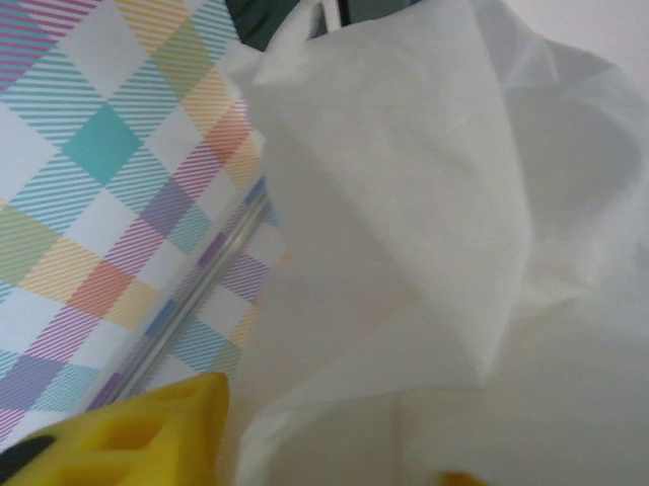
(1) closer to camera: the point at (99, 75) or the point at (125, 157)?
Solution: point at (99, 75)
(2) How far does the camera sit from the point at (82, 438)? (Unit: metres) Roughly is fine. Just the number.
Solution: 0.06
(3) between the point at (156, 25) and the point at (226, 340) which is further from camera
Solution: point at (226, 340)
(4) Between the point at (615, 440) and the point at (255, 225), how much farther out is the latter? (Unit: metres) Roughly is fine. Just the number.
Solution: 0.88
(5) Taking depth into account, what's the distance between the point at (125, 157) and the point at (99, 75)? (Unit: metres) Roughly is fine. Just the number.
Solution: 0.12
(6) Measure how far the point at (156, 25) and the point at (82, 438) are from each other. (Unit: metres) Roughly is fine. Just the number.
Solution: 0.62
